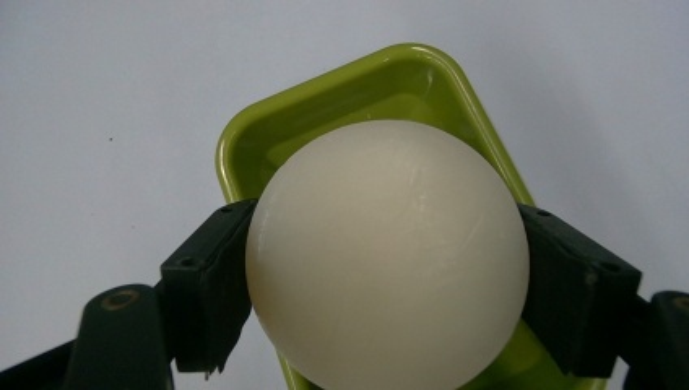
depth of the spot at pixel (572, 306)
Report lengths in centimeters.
6.9 centimeters.
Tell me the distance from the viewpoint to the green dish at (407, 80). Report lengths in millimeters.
132 millimeters.
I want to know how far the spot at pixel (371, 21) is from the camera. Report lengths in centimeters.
17.0 centimeters.
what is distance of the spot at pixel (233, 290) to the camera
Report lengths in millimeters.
74 millimeters.
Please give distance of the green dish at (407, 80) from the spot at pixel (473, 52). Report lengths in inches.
2.0 inches.
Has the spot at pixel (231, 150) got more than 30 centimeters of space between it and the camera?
No.
